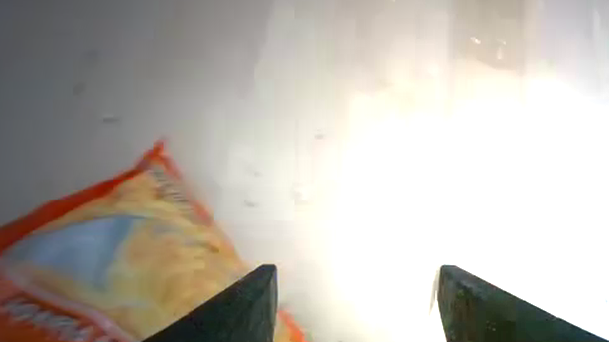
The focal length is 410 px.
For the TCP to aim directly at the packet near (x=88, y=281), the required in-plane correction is 0.08 m to the left and 0.01 m down.
